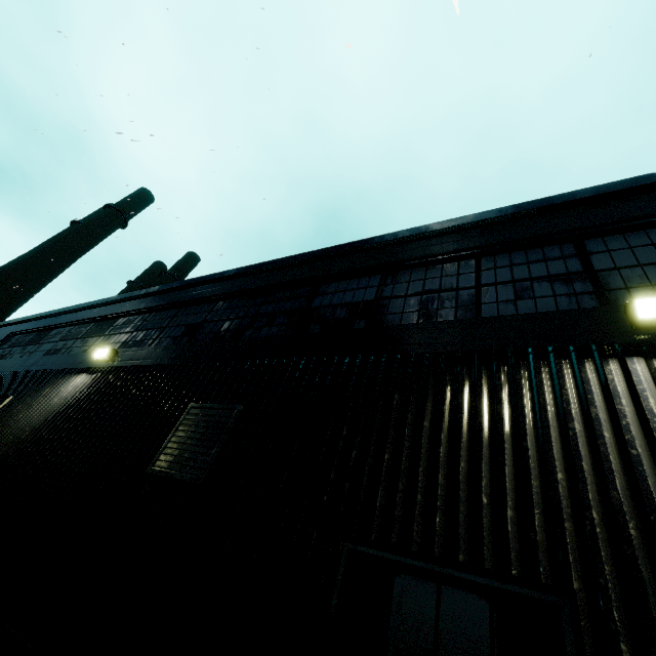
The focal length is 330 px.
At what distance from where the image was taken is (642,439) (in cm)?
235

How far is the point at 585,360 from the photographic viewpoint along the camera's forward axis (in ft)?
9.61

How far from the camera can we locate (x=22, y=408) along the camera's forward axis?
23.3 ft

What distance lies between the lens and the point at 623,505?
2139 mm

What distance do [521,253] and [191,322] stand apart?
20.7ft

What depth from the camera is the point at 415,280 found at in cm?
502

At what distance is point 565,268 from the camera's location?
4.00 m

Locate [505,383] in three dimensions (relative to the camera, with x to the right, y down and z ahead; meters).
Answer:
(1.66, 0.52, 3.07)

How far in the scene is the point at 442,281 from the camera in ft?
15.6

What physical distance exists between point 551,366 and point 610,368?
16.2 inches

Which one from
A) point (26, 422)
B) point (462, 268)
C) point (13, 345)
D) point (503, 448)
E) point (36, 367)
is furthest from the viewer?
point (13, 345)

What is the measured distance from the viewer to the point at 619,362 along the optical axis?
2.80m

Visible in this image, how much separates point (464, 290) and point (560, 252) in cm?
125

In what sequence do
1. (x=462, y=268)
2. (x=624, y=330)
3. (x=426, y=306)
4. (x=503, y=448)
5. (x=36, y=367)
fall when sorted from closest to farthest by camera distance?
1. (x=503, y=448)
2. (x=624, y=330)
3. (x=426, y=306)
4. (x=462, y=268)
5. (x=36, y=367)

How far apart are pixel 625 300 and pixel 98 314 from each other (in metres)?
11.8

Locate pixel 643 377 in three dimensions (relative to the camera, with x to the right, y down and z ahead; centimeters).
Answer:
(254, 40, 264)

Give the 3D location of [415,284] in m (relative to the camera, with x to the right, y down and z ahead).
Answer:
(1.32, -0.66, 4.95)

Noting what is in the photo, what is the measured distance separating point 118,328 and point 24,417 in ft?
9.10

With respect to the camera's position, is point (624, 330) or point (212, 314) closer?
point (624, 330)

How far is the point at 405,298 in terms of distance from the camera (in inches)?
189

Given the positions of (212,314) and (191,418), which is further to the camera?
(212,314)

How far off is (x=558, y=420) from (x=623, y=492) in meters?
0.60

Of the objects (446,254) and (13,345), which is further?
(13,345)
